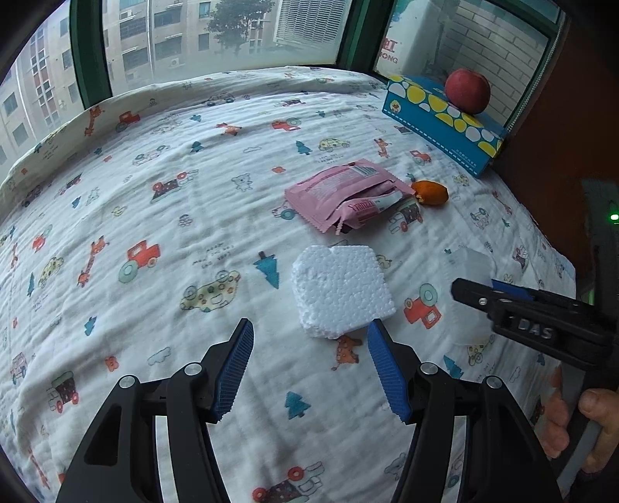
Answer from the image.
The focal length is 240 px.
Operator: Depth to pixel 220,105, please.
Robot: Estimated at 31.2 centimetres.
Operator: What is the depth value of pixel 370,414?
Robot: Somewhere near 13.6 centimetres.
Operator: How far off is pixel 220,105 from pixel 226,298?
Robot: ~33.5 centimetres
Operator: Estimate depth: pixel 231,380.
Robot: 8.0 centimetres from the camera.
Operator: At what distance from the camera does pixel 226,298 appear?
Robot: Its depth is about 16.3 centimetres.
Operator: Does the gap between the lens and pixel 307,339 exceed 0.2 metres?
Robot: no
